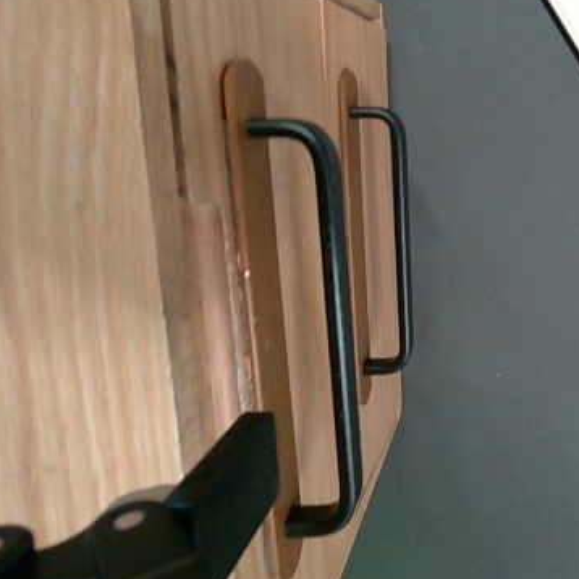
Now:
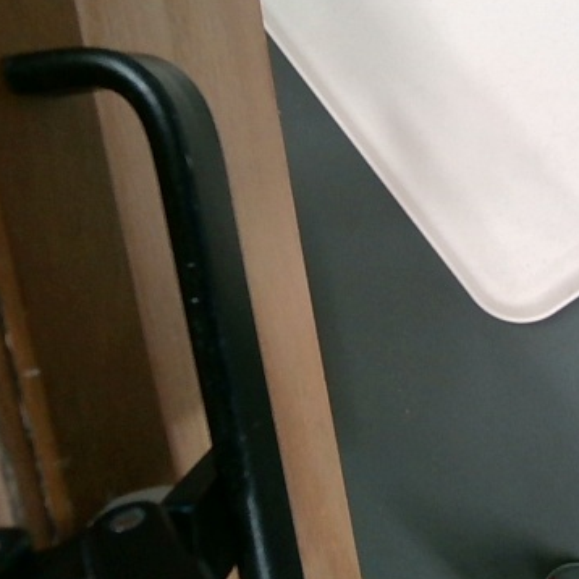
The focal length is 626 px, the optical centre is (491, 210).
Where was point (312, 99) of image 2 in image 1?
out of view
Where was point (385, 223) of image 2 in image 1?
out of view
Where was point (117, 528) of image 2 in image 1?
on the gripper
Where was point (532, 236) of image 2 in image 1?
out of view
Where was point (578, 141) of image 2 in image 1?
out of view
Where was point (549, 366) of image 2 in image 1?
out of view
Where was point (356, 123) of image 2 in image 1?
out of view
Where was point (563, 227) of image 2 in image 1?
out of view
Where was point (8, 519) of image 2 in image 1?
on the gripper
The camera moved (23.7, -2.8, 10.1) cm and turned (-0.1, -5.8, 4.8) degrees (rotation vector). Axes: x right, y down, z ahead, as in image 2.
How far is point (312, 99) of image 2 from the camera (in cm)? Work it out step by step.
Match in image 1: out of view, so can't triangulate
Estimated depth ≈ 38.1 cm
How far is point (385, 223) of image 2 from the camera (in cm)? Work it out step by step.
Match in image 1: out of view, so can't triangulate
Estimated depth ≈ 39.0 cm
